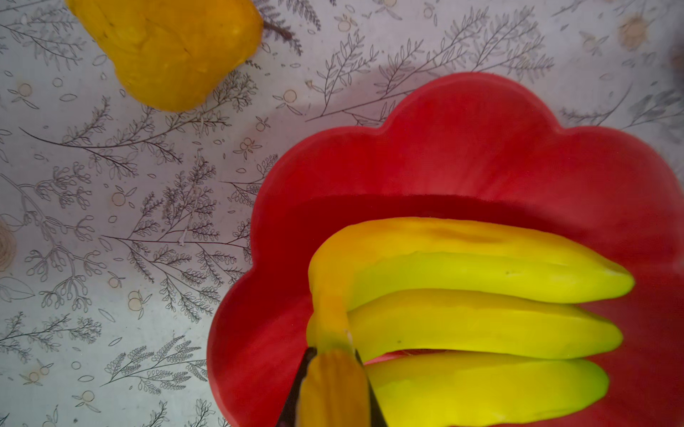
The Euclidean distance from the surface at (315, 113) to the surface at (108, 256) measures 0.17 m.
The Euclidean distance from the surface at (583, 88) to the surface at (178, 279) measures 0.30 m.
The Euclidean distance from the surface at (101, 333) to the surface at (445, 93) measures 0.26 m.
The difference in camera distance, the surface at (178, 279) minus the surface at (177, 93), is 0.03 m.
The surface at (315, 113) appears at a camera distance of 0.16 m.
